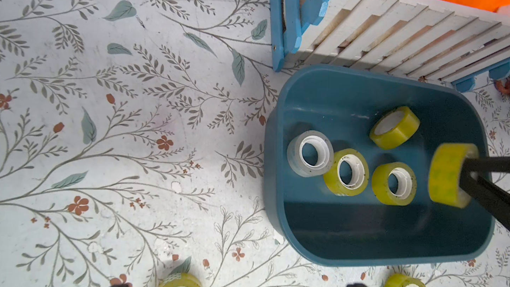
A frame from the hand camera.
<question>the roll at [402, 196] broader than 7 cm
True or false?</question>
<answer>False.</answer>
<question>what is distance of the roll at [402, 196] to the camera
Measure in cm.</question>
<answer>Along the camera's viewing axis, the roll at [402, 196] is 28.1 cm out.</answer>
